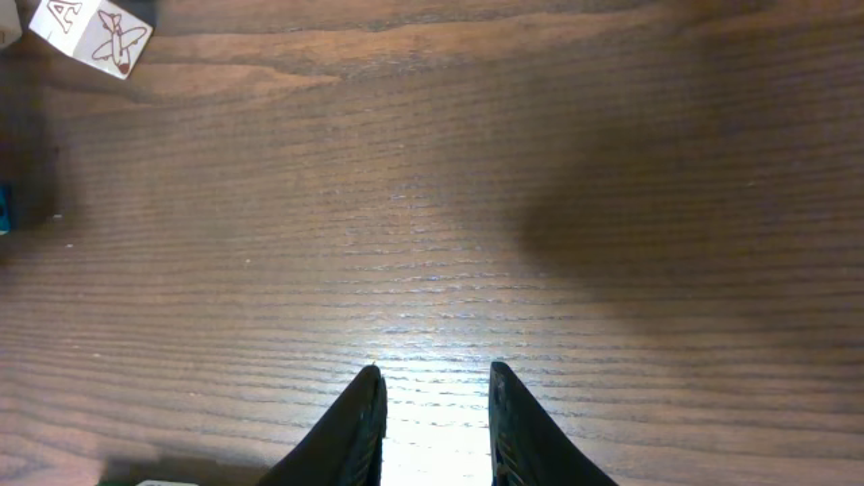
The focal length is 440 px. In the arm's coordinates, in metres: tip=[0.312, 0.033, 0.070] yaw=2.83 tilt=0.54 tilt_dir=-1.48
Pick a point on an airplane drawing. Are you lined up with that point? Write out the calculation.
Airplane drawing: pixel (112, 51)
Spot straight below the gripper: (475, 342)
Offset right in the image ≈ -0.170 m
Offset up in the image ≈ 0.130 m
Image right, in the arm's axes = (cos(yaw), sin(yaw)) = (cos(2.83), sin(2.83)) = (-0.952, 0.307)
Image up, in the arm's axes = (-sin(yaw), cos(yaw)) = (-0.307, -0.952)
Move = offset right × image right + offset up × image up = -0.170 × (-0.952, 0.307) + 0.130 × (-0.307, -0.952) = (0.122, -0.176) m
New position = tip + move = (0.312, 0.033) + (0.122, -0.176) = (0.434, -0.143) m
Length of the move = √(0.122² + (-0.176)²) = 0.214 m
Lined up (within 0.02 m)? 0.214 ≥ 0.02, so no
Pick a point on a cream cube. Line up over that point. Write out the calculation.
Cream cube: pixel (88, 27)
Spot straight below the gripper: (475, 342)
Offset right in the image ≈ -0.166 m
Offset up in the image ≈ 0.133 m
Image right, in the arm's axes = (cos(yaw), sin(yaw)) = (cos(2.83), sin(2.83)) = (-0.952, 0.307)
Image up, in the arm's axes = (-sin(yaw), cos(yaw)) = (-0.307, -0.952)
Move = offset right × image right + offset up × image up = -0.166 × (-0.952, 0.307) + 0.133 × (-0.307, -0.952) = (0.117, -0.178) m
New position = tip + move = (0.312, 0.033) + (0.117, -0.178) = (0.429, -0.145) m
Length of the move = √(0.117² + (-0.178)²) = 0.213 m
Lined up before moving (within 0.02 m)? 0.213 ≥ 0.02, so no
